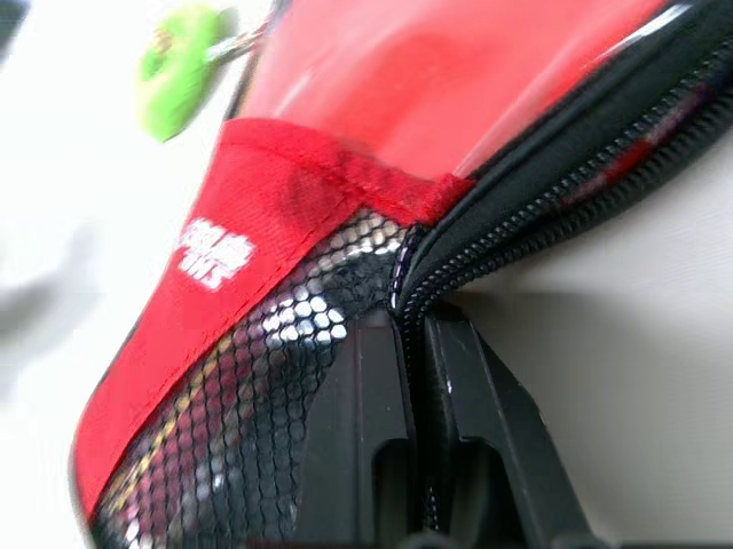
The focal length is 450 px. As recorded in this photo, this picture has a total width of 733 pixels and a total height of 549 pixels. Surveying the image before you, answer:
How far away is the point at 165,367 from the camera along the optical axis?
0.120 m

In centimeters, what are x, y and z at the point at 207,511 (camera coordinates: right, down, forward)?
(-3.4, 5.3, 9.9)

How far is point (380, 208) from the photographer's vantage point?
95 millimetres

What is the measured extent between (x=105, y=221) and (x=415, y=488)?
252mm

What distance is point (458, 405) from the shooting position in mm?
65

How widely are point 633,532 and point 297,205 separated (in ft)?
0.305

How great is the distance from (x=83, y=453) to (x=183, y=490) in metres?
0.060

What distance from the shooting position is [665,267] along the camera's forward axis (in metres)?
0.083

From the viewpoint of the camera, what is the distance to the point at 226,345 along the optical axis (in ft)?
0.358

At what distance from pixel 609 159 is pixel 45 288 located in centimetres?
30.7

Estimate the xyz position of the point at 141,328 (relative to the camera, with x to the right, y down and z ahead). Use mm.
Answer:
(-68, 17, 137)

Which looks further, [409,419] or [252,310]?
[252,310]

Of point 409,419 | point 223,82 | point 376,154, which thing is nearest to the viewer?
point 409,419

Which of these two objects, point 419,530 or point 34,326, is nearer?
point 419,530

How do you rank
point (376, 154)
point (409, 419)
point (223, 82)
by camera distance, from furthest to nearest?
point (223, 82)
point (376, 154)
point (409, 419)

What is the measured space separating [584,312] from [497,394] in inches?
1.31

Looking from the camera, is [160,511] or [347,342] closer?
[347,342]

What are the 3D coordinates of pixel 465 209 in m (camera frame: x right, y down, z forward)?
(0.018, -0.011, 0.079)

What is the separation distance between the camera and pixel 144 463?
116 mm

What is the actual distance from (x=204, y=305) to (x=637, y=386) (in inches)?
3.88

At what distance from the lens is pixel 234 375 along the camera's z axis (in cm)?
10.6

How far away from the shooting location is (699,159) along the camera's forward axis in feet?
0.261

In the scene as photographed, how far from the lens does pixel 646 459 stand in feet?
0.257
